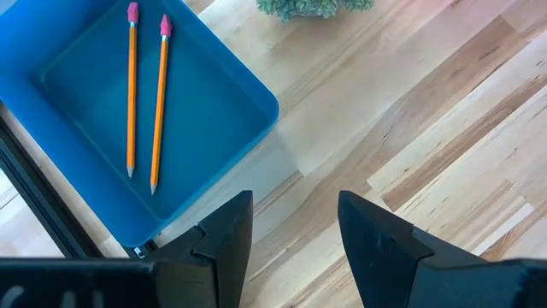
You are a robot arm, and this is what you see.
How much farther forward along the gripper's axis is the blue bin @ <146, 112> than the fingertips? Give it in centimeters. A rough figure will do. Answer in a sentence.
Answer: For the fingertips to be even with the blue bin @ <146, 112>, the arm must advance 21 centimeters.
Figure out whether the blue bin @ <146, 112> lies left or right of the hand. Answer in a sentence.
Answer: The blue bin @ <146, 112> is positioned to the gripper's left.
